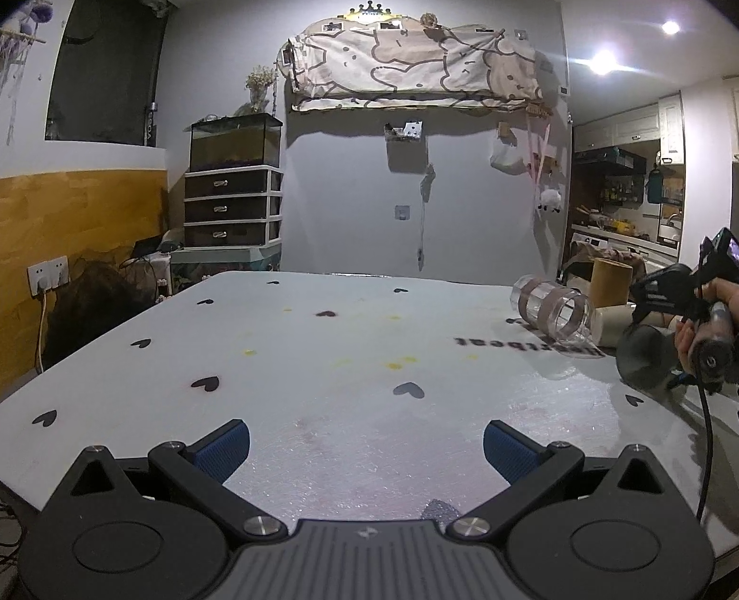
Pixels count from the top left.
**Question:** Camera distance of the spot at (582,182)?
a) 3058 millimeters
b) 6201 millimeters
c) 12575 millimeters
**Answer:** a

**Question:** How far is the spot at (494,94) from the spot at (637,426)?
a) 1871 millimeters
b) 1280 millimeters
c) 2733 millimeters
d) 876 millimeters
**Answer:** b

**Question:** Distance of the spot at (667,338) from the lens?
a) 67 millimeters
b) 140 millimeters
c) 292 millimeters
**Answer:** c

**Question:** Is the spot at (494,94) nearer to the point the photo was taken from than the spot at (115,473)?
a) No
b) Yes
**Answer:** a

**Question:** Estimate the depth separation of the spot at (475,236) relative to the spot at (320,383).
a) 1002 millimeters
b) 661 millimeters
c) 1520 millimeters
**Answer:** a

